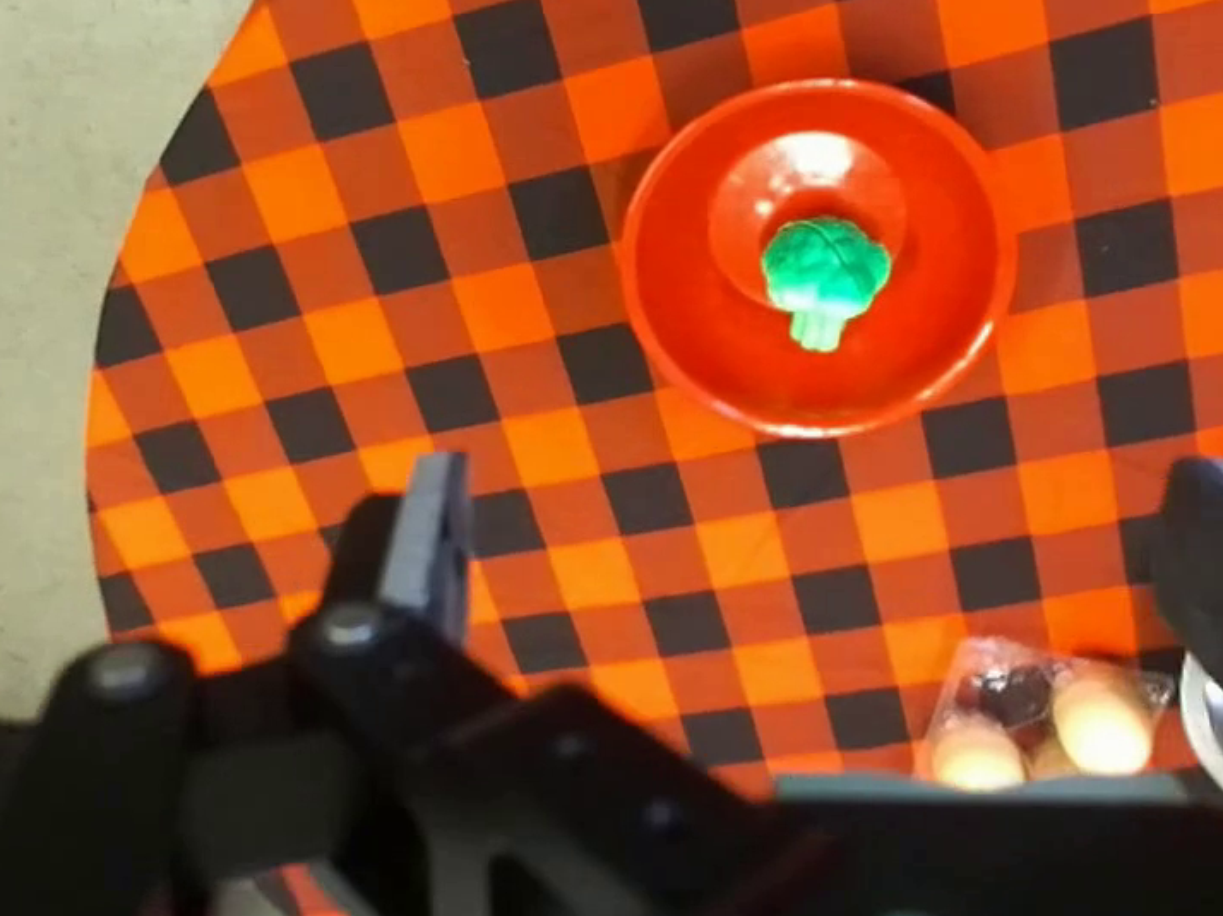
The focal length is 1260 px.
Judging by the image, how wide do you think the bowl is? Use cm. 16.2 cm.
Quick check: width of the broccoli? Use cm. 5.1 cm.
